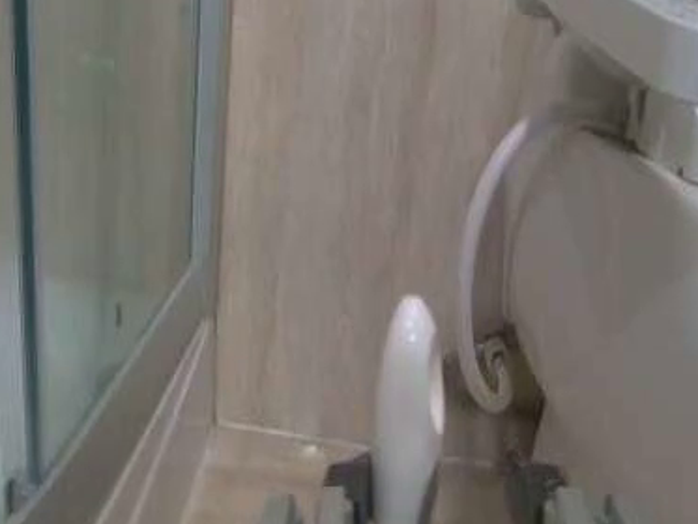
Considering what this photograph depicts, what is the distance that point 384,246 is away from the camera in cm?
74.8

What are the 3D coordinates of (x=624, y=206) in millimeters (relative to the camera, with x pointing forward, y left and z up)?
(436, -205, 31)

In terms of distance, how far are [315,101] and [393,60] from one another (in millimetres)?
97

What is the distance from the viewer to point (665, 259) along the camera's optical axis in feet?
1.25

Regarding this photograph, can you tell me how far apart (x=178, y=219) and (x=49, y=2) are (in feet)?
1.00

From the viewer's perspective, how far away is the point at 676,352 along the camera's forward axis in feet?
1.19

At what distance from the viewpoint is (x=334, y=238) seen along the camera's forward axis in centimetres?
73.6

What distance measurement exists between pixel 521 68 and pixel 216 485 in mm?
505

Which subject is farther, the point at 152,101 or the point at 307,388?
the point at 307,388

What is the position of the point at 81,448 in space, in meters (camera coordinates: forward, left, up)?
(0.530, 0.222, -0.117)

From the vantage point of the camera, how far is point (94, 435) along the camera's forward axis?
1.796 feet

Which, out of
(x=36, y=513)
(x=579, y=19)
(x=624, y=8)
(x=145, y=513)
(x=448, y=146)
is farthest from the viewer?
(x=448, y=146)

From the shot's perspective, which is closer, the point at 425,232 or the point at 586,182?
the point at 586,182

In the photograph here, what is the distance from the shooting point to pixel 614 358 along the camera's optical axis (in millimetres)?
437

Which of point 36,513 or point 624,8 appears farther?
point 36,513

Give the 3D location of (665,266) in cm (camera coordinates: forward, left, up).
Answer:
(38.1, -20.9, -0.2)

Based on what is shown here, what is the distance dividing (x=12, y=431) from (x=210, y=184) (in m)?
0.33

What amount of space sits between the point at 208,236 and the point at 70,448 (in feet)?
0.84

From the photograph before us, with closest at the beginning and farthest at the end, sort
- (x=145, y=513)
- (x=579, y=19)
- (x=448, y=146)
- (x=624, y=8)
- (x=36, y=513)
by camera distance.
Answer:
(x=624, y=8) < (x=579, y=19) < (x=36, y=513) < (x=145, y=513) < (x=448, y=146)

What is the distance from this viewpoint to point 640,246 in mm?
411

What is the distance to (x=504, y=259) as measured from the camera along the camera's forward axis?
69.0 centimetres

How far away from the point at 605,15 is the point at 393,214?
41.0cm

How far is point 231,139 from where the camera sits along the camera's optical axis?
730mm
